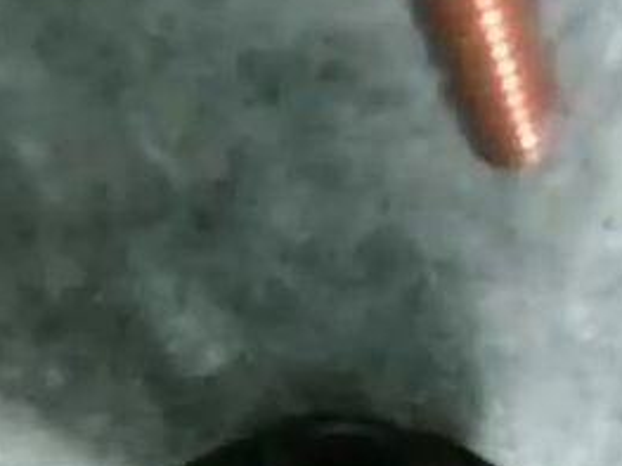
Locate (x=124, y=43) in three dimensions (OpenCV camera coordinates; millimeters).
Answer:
(-16, -16, 92)

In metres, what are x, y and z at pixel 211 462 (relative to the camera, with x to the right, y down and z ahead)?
(-0.010, 0.024, 0.110)

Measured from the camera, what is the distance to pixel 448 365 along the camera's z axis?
10.4cm

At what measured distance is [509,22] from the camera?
8.2 cm

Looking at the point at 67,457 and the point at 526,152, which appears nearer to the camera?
the point at 526,152

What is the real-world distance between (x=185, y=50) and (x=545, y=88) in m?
0.030

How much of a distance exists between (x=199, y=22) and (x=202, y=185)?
0.015m

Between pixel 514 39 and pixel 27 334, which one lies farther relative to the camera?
pixel 27 334

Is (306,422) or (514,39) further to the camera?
(306,422)

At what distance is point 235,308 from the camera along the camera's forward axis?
0.103 m

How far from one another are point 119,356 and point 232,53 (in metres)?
0.034

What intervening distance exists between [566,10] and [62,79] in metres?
0.043

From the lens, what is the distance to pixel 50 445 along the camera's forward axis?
11.3 cm

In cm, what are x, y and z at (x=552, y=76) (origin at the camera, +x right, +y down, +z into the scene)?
(2.0, -1.3, 8.7)

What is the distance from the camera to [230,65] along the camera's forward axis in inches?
3.63

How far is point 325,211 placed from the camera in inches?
3.84

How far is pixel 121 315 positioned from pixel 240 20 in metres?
0.032

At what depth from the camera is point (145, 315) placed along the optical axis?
0.343 ft

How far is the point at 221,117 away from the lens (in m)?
0.094

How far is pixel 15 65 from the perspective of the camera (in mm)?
94
